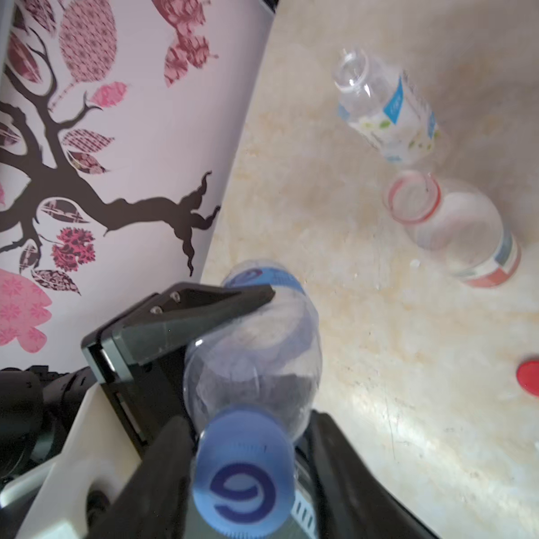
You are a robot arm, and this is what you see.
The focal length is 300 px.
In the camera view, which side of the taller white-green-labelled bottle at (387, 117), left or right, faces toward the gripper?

left

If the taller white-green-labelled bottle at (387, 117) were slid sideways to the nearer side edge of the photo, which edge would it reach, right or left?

right

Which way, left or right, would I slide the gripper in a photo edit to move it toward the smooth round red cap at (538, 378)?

right

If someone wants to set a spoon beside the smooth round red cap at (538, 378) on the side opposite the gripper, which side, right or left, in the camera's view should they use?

right

